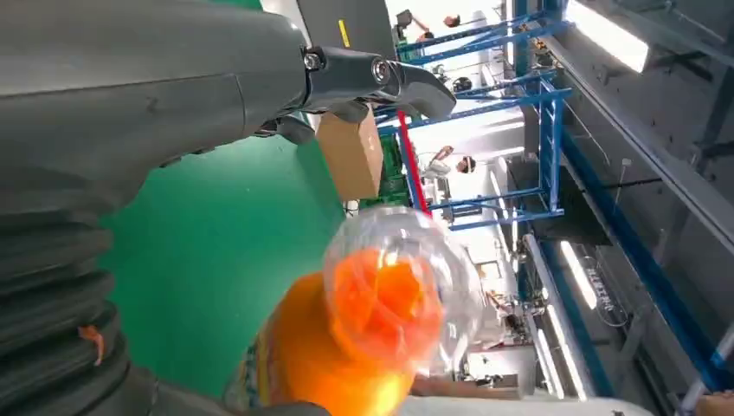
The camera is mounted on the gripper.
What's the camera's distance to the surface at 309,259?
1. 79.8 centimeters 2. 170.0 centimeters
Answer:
1
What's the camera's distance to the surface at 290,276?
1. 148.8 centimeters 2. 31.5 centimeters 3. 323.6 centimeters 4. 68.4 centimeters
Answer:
4
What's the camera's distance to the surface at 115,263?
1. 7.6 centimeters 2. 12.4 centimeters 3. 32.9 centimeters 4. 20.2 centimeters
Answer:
3
